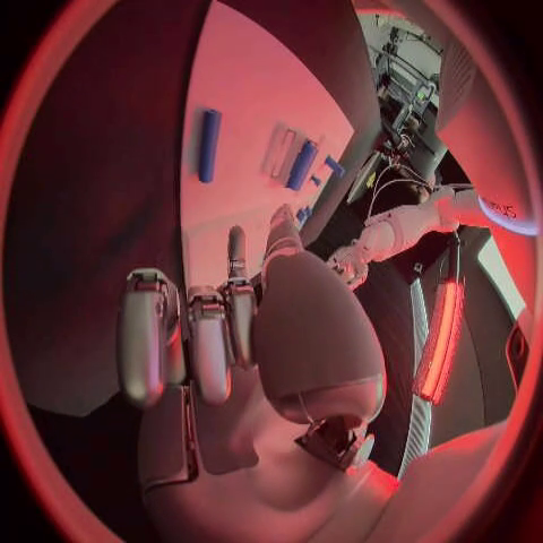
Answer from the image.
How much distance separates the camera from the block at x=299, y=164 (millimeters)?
Approximately 190 millimeters.
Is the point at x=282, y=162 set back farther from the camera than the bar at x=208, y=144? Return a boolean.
true
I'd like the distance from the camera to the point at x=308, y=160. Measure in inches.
Maybe 7.3 inches.
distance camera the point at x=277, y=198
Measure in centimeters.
It's about 25.4 centimeters away.
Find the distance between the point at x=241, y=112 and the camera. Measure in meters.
0.111 meters.
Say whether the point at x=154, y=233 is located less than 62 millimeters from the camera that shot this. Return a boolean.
false
